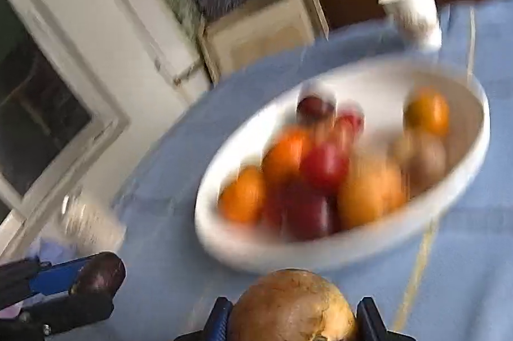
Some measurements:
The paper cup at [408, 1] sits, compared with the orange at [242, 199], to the right in the photo.
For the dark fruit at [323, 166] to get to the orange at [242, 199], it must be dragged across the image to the left.
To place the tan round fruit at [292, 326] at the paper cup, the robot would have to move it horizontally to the right in the image.
